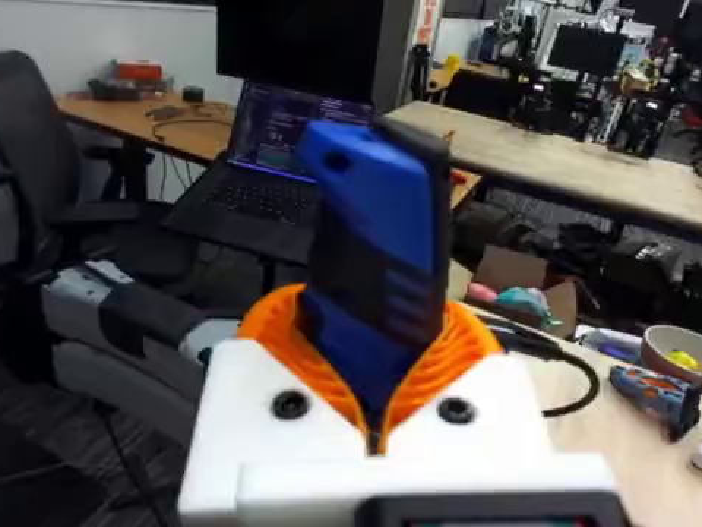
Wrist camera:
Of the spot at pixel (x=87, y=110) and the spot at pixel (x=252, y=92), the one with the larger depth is the spot at pixel (x=87, y=110).
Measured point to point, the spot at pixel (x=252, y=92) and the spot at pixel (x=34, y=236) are 76 centimetres apart.
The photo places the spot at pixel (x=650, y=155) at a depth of 267 centimetres.
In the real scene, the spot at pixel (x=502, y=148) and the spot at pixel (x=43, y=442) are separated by 199 centimetres, point to point.
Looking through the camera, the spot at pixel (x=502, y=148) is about 231 centimetres away.
